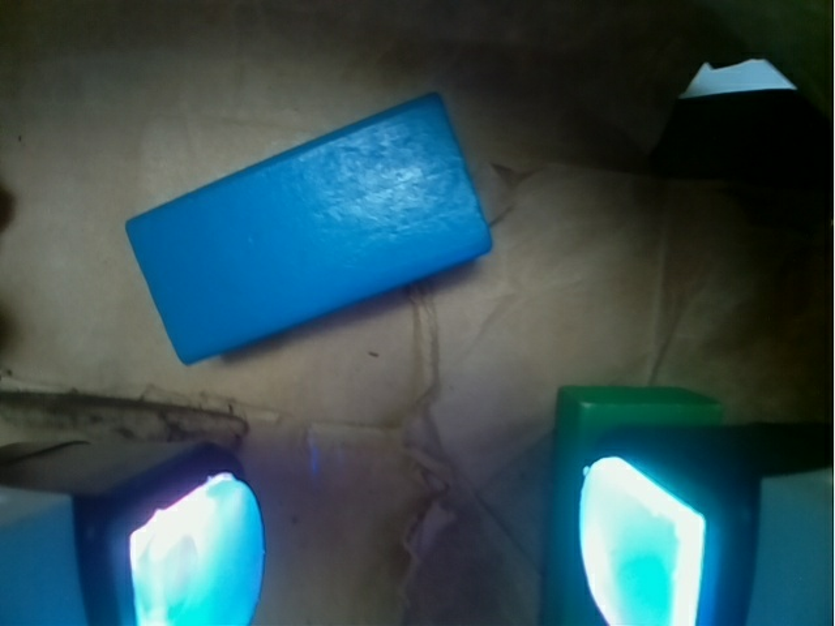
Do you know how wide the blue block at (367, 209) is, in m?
From the image, the width of the blue block at (367, 209) is estimated at 0.028 m.
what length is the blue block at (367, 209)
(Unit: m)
Physically, the blue block at (367, 209) is about 0.059 m in length.
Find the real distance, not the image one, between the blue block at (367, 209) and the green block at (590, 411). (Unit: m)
The 3D distance between the blue block at (367, 209) and the green block at (590, 411) comes to 0.056 m.
